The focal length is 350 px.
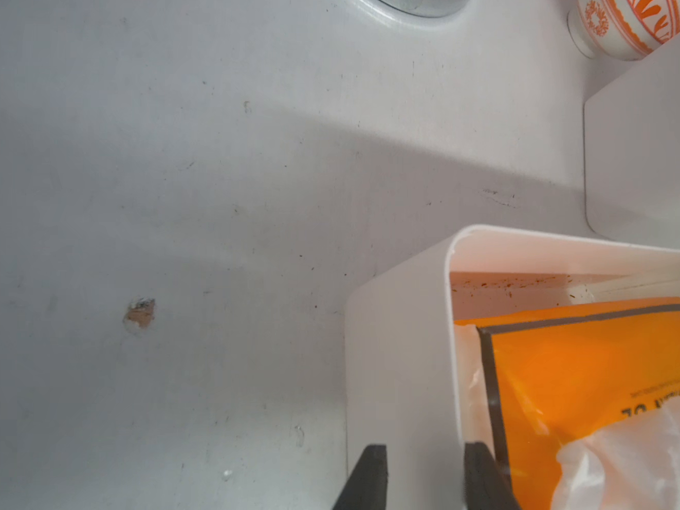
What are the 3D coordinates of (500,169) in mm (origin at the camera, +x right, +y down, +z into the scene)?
(118, -58, 233)

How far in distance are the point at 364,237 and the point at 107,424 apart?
0.413ft

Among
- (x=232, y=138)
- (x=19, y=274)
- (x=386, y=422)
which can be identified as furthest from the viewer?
(x=232, y=138)

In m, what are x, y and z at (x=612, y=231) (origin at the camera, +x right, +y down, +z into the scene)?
(0.213, -0.018, 0.234)

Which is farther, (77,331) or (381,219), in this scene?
(381,219)

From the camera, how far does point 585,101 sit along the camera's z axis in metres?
0.29

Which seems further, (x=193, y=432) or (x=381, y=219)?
(x=381, y=219)

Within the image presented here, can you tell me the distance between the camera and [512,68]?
25.9 centimetres

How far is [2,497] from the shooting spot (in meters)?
0.13

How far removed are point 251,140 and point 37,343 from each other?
108mm

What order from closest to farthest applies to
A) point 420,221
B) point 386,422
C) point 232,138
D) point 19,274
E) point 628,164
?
point 386,422 → point 19,274 → point 232,138 → point 420,221 → point 628,164

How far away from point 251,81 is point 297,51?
33mm

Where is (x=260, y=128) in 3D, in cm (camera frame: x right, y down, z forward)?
(-3.6, -5.8, 18.3)

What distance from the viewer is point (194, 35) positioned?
7.16 inches

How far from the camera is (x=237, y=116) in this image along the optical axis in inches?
7.09

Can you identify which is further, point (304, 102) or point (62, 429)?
point (304, 102)

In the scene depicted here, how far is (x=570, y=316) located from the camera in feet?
0.45

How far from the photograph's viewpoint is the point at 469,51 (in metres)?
0.24

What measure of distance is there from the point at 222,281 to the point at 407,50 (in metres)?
0.18

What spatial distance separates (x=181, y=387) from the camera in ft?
0.50

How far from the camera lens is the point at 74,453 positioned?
5.49 inches

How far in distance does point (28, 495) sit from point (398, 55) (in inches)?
10.01

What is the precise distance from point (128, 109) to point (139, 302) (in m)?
0.08
